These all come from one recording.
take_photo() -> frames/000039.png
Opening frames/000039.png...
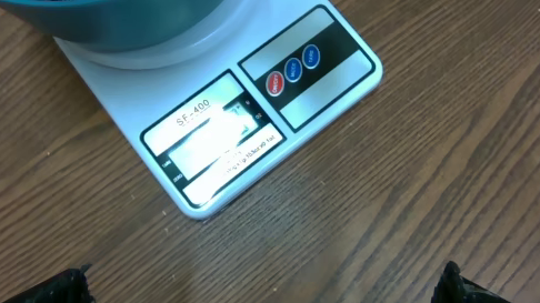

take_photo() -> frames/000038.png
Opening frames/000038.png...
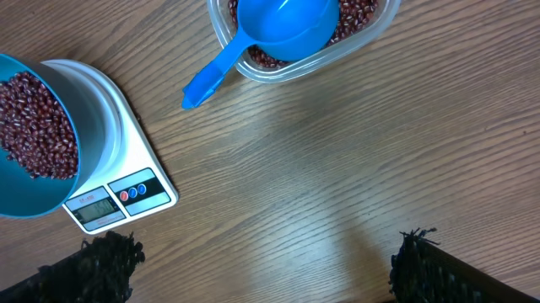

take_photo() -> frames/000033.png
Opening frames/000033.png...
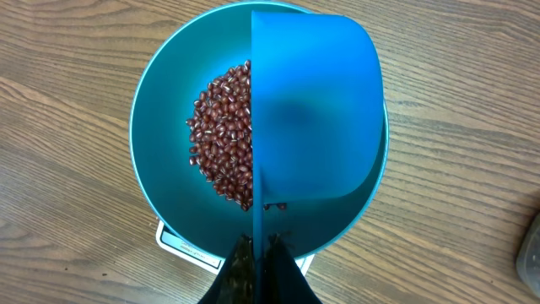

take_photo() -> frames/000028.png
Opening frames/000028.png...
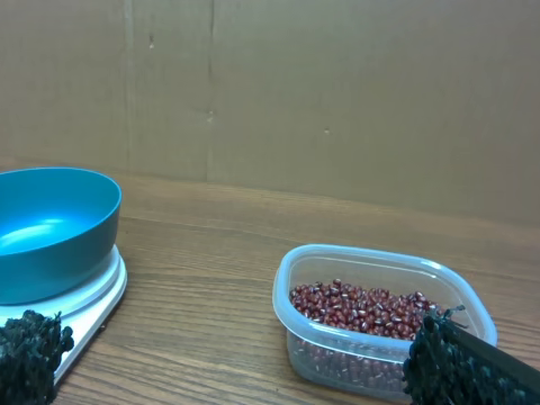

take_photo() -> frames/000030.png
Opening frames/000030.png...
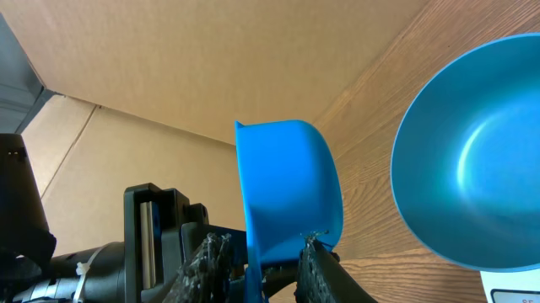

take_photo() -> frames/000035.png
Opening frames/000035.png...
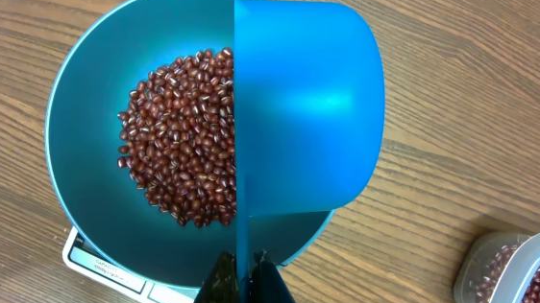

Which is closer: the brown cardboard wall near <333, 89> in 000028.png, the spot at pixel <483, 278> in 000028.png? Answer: spot at pixel <483, 278> in 000028.png
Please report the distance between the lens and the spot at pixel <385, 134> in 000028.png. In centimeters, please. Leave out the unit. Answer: 57.5
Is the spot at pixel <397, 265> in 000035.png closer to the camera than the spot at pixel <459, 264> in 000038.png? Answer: No.
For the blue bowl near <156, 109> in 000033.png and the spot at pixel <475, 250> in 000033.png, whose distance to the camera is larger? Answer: spot at pixel <475, 250> in 000033.png
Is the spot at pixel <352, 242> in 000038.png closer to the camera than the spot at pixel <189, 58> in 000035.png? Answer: No.
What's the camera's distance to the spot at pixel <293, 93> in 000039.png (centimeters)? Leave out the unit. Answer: 21.9
